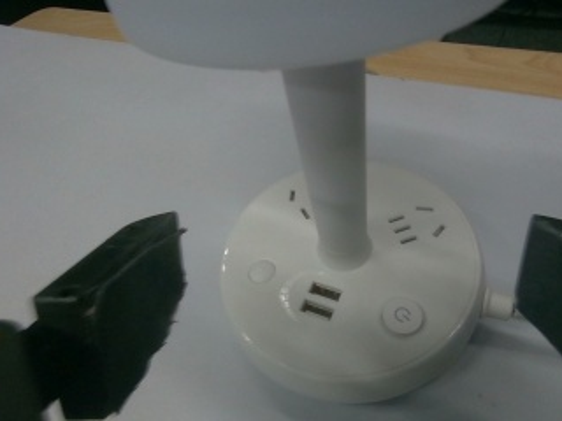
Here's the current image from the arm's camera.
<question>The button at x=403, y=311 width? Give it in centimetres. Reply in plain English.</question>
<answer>Best guess: 1.5 cm.</answer>
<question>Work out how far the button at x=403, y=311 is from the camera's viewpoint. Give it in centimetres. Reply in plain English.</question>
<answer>It's roughly 14.8 cm from the lens.</answer>
